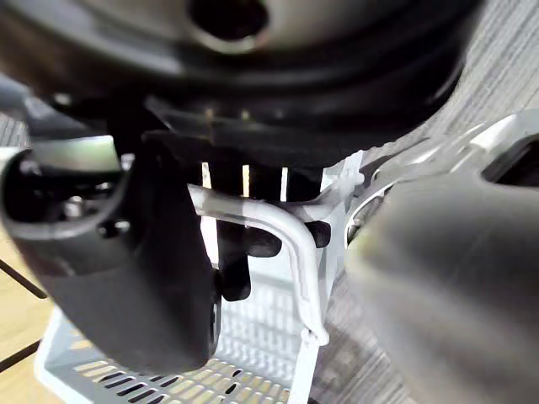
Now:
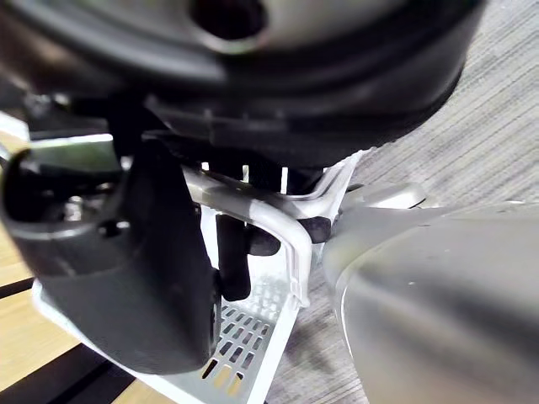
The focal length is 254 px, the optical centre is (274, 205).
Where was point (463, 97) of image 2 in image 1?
hidden
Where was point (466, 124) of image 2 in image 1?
hidden
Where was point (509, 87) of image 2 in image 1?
hidden
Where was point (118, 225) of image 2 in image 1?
on the gripper
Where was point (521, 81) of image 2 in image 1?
hidden
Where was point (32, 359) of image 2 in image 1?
out of view
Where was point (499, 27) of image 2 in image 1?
out of view
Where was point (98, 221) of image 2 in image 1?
on the gripper
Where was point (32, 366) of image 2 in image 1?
out of view
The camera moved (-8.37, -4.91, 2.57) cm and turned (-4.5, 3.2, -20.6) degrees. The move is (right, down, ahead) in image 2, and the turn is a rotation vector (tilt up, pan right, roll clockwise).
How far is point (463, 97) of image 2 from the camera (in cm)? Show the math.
In image 1: hidden, so can't triangulate
Estimated depth ≈ 55.1 cm
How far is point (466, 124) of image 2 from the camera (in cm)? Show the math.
In image 1: hidden, so can't triangulate
Estimated depth ≈ 55.7 cm
